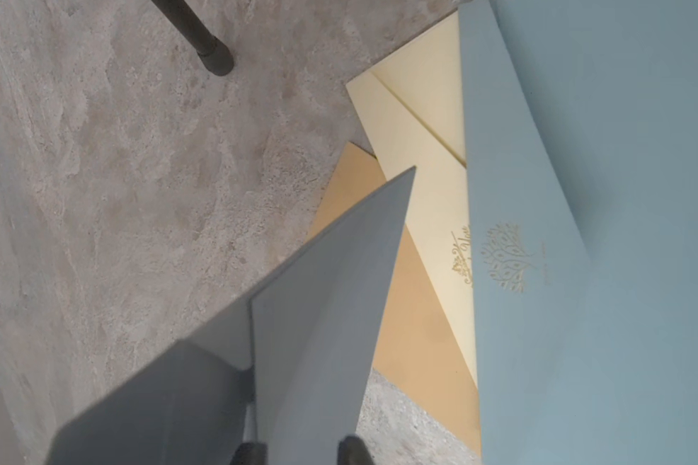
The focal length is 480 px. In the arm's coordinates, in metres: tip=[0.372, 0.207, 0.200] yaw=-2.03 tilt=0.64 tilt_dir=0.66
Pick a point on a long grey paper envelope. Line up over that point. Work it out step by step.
Long grey paper envelope: at (638, 50)
Where the gripper would land: (498, 229)
Gap right in the image ≈ 0.049 m
Gap up in the image ≈ 0.081 m
Image right, in the arm's axes = (cos(yaw), sin(yaw)) = (cos(-2.03), sin(-2.03)) = (-0.443, -0.896)
Image up, in the arm's axes = (-sin(yaw), cos(yaw)) = (0.896, -0.443)
Move = gap right × image right + gap up × image up = 0.049 × (-0.443, -0.896) + 0.081 × (0.896, -0.443) = (0.051, -0.080) m
New position = tip + move = (0.372, 0.207) + (0.051, -0.080) = (0.423, 0.127) m
Distance to move = √(0.051² + (-0.080)²) = 0.095 m
Lined up before the move (within 0.02 m)? 0.095 ≥ 0.02, so no
